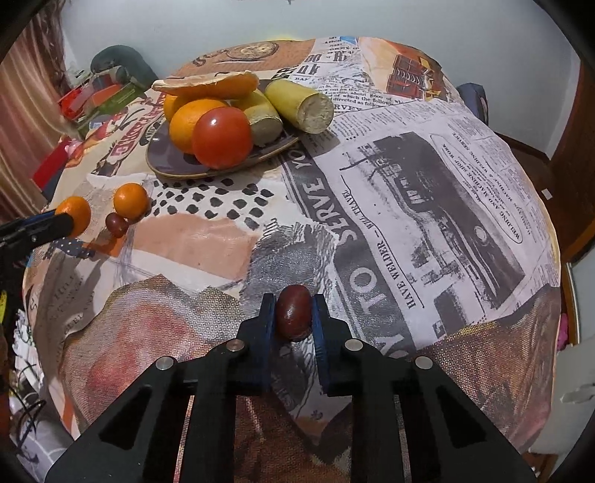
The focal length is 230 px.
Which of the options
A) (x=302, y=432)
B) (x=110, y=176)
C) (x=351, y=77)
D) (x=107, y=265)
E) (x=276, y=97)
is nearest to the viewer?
(x=302, y=432)

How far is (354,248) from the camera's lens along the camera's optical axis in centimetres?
13.8

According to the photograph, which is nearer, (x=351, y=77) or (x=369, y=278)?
(x=369, y=278)

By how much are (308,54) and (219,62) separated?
208mm

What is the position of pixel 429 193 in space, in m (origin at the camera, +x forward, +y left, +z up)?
(0.152, -0.107, 0.041)

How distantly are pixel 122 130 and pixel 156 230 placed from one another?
0.299 metres

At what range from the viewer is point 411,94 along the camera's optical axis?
22.9 centimetres

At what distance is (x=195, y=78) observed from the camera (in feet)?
0.550

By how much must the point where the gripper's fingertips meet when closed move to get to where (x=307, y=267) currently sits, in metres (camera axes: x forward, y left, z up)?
(0.007, -0.009, 0.024)

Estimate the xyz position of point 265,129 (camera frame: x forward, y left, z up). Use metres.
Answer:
(0.179, 0.022, 0.100)

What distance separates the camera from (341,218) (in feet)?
0.500

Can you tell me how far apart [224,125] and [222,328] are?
0.431 feet

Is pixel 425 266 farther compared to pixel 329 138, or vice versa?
pixel 329 138

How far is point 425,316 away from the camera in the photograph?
109mm

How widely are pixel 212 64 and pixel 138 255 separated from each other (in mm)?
504

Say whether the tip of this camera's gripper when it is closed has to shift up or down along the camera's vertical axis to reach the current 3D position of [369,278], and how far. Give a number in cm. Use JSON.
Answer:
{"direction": "up", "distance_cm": 1.8}

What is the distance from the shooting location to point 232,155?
149mm

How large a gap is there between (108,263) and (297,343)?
0.167 meters

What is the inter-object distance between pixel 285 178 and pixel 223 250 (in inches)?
2.93

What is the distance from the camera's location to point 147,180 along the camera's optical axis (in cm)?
20.3

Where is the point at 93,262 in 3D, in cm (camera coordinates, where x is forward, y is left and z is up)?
(15.3, 18.0, -1.5)

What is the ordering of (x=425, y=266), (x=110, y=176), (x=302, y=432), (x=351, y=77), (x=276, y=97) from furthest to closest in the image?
1. (x=351, y=77)
2. (x=110, y=176)
3. (x=276, y=97)
4. (x=425, y=266)
5. (x=302, y=432)

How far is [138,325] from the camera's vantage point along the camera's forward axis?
120 millimetres

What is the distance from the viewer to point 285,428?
0.295ft

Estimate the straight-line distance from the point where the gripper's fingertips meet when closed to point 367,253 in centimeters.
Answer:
5.6

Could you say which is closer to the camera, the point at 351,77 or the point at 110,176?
the point at 110,176

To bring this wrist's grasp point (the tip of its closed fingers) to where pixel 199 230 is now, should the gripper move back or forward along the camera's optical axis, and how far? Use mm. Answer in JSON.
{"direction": "forward", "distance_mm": 26}
